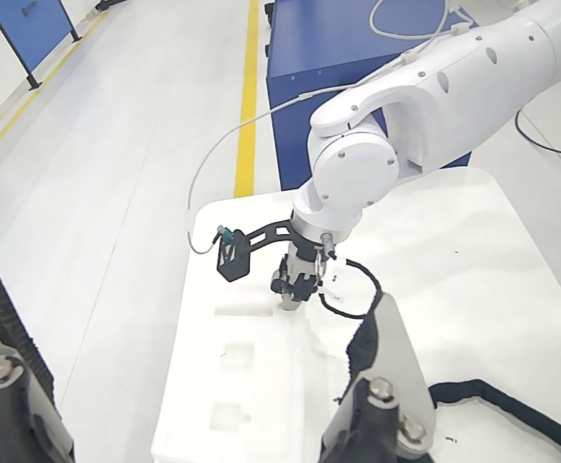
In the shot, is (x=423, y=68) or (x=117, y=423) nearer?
(x=423, y=68)

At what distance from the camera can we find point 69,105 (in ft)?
9.78

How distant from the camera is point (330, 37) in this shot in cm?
84.0

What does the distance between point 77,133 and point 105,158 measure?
0.60 m

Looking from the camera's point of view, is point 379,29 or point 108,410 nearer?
point 379,29

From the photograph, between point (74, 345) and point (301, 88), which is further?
point (74, 345)

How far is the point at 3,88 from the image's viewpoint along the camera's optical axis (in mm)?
3102

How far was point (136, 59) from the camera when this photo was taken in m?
3.45

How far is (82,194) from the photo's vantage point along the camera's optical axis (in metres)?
1.98

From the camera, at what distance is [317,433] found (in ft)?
1.48

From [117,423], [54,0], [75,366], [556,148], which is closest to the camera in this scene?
[117,423]

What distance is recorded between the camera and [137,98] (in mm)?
2793

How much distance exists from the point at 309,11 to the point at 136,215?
1244 millimetres

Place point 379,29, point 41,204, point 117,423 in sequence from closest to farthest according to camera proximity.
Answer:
point 379,29
point 117,423
point 41,204

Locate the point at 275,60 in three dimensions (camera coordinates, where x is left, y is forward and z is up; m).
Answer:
(0.014, 0.792, 0.362)

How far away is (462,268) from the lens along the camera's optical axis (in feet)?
2.04

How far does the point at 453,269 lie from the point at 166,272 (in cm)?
117.5

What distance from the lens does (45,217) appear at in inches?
74.05

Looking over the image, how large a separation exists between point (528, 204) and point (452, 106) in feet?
4.64

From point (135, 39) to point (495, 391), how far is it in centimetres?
460.1

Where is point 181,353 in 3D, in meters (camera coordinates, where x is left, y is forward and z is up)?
(0.151, 0.507, -0.190)

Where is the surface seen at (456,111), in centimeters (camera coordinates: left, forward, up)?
(-15.4, 36.0, 10.5)

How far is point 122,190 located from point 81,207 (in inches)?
10.47
